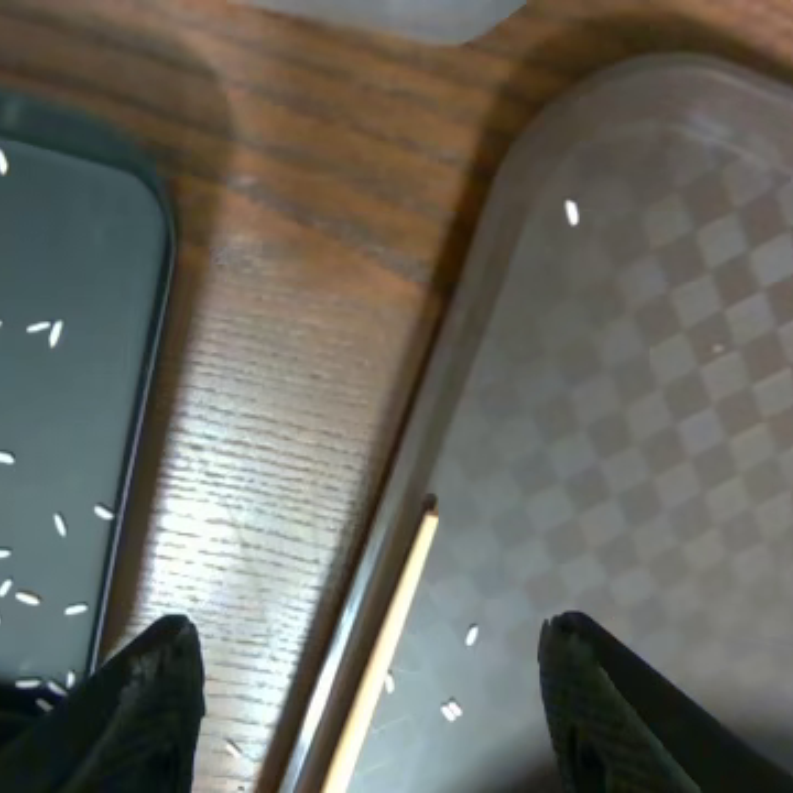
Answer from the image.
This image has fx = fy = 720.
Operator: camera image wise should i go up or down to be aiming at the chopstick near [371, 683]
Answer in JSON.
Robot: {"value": "down"}
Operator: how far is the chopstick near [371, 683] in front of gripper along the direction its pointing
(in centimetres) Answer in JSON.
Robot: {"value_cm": 9.1}
